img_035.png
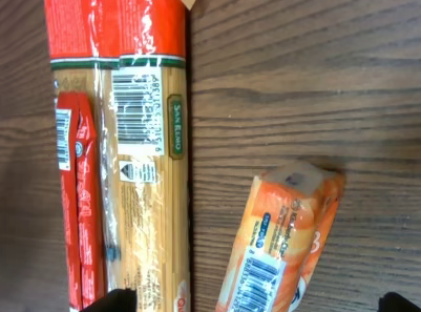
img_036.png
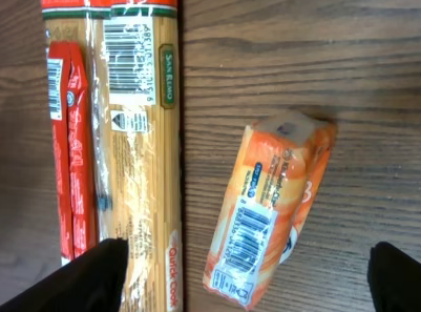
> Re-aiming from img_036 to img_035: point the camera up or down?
Up.
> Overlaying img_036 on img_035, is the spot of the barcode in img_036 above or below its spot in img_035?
Above.
